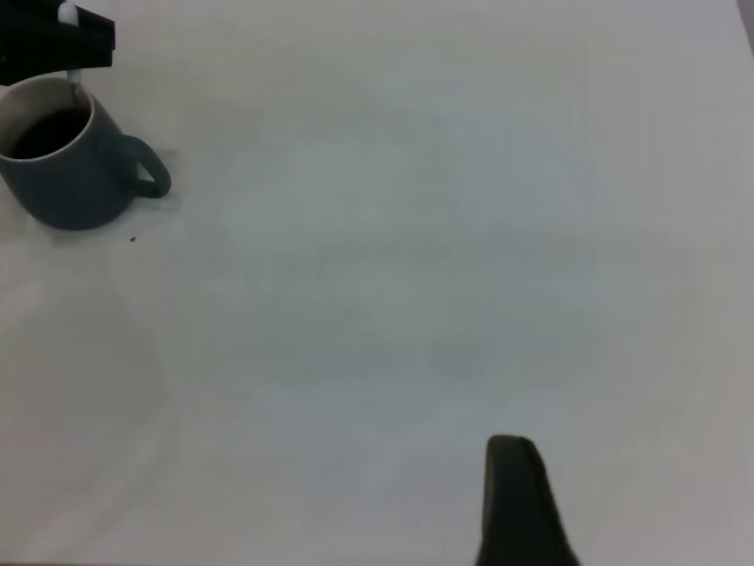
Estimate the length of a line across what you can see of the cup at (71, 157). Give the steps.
Real span ≈ 8.4 cm
Opposite edges: (23, 206), (111, 117)
Span in the image = sqrt((111 - 23)^2 + (206 - 117)^2) = 125 px
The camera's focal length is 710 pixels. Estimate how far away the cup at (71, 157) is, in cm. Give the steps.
Depth = focal length * real span / span in the image = 710 * 8.4 / 125 = 47.7 cm
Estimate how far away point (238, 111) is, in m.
0.563
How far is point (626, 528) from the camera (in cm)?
40.8
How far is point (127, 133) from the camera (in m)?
0.558
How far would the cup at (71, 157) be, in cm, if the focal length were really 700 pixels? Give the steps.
Depth = focal length * real span / span in the image = 700 * 8.4 / 125 = 47.0 cm
